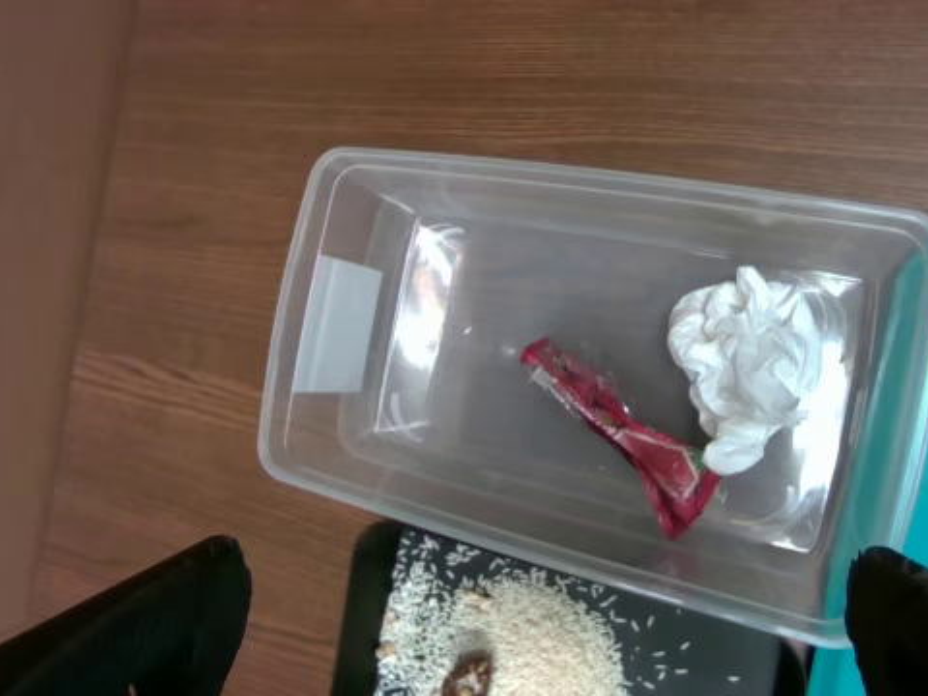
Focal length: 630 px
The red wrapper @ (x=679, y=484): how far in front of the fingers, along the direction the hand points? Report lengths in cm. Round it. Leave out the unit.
21
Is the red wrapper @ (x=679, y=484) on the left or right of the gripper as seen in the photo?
right
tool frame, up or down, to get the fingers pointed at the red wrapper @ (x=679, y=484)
down
